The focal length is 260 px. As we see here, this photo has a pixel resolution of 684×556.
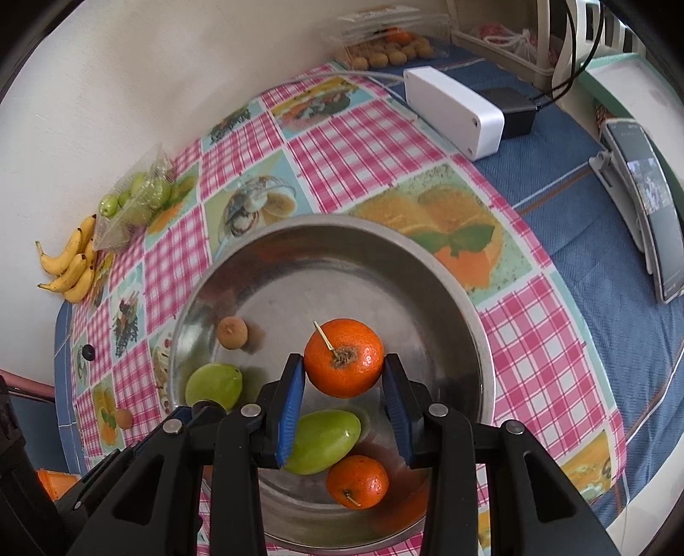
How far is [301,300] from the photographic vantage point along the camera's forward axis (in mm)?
195

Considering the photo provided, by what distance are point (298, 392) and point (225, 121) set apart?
0.437 metres

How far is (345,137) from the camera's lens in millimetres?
234

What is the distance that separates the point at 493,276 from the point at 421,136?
149 millimetres

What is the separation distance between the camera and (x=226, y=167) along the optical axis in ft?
0.919

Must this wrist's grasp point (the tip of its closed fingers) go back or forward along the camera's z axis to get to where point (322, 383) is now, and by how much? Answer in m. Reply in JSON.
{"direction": "back", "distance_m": 0.020}

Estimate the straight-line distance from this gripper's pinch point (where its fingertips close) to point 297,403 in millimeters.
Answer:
36

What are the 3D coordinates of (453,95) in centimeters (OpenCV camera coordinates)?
(9.3, -16.4, 15.5)

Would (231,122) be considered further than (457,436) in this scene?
Yes

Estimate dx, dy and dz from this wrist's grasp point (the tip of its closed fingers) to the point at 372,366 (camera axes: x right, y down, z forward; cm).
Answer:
(1.2, -0.6, -2.1)

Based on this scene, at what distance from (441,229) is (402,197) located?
4.3 cm

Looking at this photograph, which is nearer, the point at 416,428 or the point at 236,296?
the point at 416,428

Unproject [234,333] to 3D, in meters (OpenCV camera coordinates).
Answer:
(-0.079, 0.029, 0.184)

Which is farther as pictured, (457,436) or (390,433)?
(390,433)

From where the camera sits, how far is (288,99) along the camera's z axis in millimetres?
302

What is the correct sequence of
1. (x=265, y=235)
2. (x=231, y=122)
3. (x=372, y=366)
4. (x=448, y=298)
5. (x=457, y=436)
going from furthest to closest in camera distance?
(x=231, y=122), (x=265, y=235), (x=448, y=298), (x=372, y=366), (x=457, y=436)

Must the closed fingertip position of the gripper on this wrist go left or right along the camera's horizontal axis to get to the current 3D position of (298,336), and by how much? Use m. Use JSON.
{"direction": "left", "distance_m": 0.032}

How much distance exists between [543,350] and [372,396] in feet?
0.392

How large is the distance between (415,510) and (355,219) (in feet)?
0.601

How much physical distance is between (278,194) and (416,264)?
0.523ft

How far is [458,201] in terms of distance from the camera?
7.05 inches

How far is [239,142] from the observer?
0.296m

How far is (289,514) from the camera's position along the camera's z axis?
0.456 feet

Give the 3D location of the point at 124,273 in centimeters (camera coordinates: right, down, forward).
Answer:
(-33.5, -3.3, 30.4)

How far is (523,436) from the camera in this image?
59 mm

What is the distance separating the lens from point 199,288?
0.624 ft

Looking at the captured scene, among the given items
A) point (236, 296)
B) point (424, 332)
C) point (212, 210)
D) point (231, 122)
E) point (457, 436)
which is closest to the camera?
point (457, 436)
